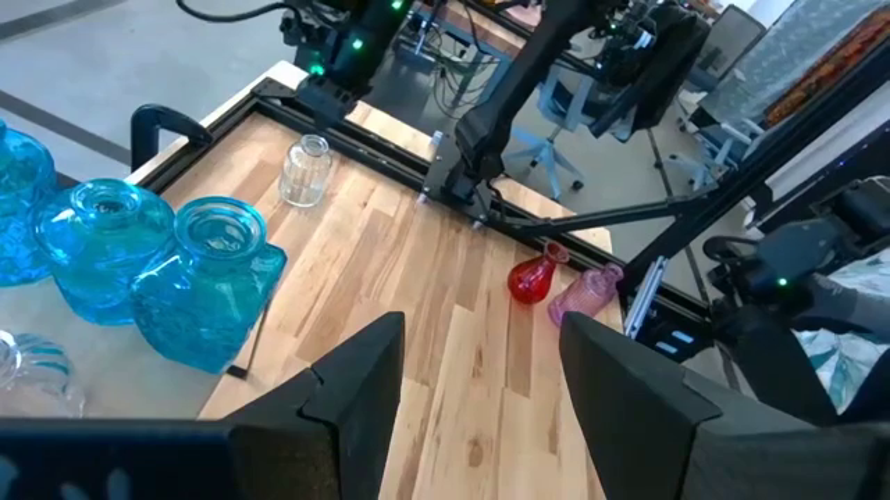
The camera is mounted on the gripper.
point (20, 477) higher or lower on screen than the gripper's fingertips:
Lower.
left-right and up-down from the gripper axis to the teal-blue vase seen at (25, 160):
Left by 10.1 inches, up by 0.7 inches.
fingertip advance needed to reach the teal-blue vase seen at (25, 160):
6.5 inches.
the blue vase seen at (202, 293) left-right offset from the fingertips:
Left by 5.8 inches.
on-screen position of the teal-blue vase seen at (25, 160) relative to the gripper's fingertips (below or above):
Above.
